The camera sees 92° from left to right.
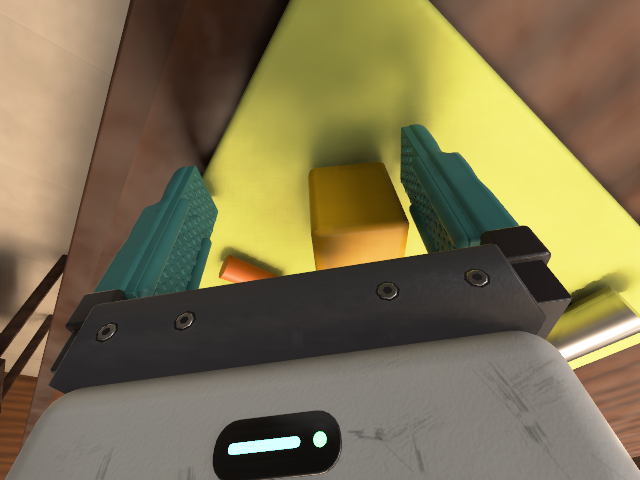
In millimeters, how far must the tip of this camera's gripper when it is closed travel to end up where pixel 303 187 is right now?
17

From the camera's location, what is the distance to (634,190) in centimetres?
19.3

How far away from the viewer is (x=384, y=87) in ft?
0.440

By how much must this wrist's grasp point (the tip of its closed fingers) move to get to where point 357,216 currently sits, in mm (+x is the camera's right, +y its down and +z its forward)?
(24, 23, -26)

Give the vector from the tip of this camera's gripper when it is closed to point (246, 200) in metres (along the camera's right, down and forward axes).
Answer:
(-0.032, 0.011, 0.020)

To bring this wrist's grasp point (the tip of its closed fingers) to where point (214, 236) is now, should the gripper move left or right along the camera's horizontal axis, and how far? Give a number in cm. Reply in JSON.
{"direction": "left", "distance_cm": 5.5}

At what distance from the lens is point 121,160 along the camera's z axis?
16.0 centimetres

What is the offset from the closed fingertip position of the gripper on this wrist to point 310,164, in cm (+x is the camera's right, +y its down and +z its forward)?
(0.4, -0.6, 0.7)

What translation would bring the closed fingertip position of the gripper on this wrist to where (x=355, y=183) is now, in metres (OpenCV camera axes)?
(0.025, 0.007, -0.008)

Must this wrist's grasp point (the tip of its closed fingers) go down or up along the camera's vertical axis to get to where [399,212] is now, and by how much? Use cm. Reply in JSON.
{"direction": "down", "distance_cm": 2.2}

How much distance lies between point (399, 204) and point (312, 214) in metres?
0.037

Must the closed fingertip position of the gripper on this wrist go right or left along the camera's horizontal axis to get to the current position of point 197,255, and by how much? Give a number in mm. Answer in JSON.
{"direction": "left", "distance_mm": 43}

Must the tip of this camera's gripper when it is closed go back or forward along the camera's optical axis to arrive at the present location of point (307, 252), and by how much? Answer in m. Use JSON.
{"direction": "forward", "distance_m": 0.050}

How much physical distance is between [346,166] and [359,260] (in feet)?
0.166

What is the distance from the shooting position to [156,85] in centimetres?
13.7

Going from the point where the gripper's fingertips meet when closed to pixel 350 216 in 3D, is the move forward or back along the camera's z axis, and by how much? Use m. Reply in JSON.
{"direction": "back", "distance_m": 0.026}

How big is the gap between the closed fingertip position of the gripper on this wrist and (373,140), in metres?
0.038

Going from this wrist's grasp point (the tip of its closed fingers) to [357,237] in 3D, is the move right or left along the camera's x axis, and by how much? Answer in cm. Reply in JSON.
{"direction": "right", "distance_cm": 2.4}

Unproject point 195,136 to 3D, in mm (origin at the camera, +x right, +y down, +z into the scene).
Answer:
(-62, -52, 154)

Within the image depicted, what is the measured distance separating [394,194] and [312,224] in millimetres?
39
